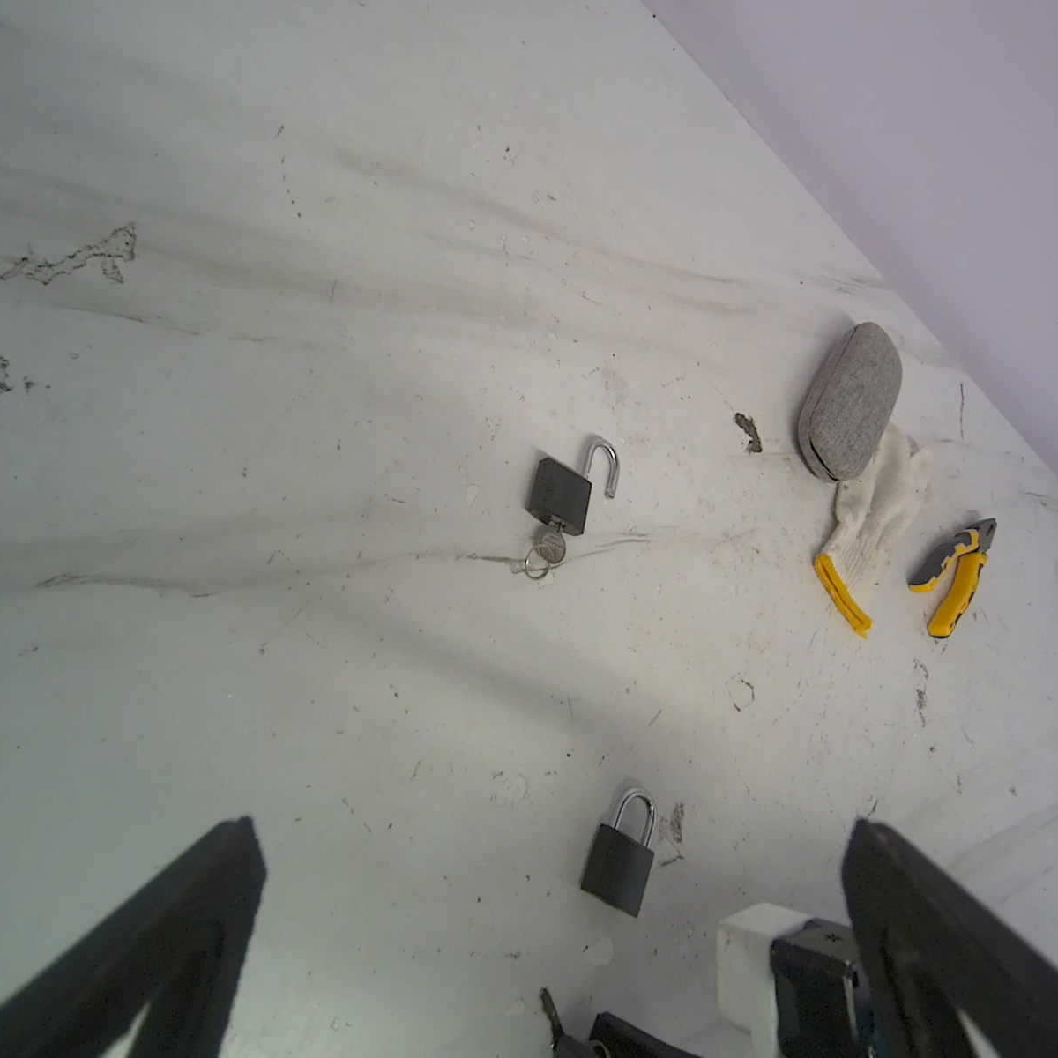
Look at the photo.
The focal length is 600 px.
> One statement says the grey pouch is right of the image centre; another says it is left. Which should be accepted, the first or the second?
The first
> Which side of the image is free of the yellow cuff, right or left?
Left
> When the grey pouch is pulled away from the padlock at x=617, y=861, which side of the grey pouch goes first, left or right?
Right
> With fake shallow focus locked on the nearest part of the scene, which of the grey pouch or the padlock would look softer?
The grey pouch
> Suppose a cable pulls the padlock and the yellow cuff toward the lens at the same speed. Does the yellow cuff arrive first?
No
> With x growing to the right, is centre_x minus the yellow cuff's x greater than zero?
No
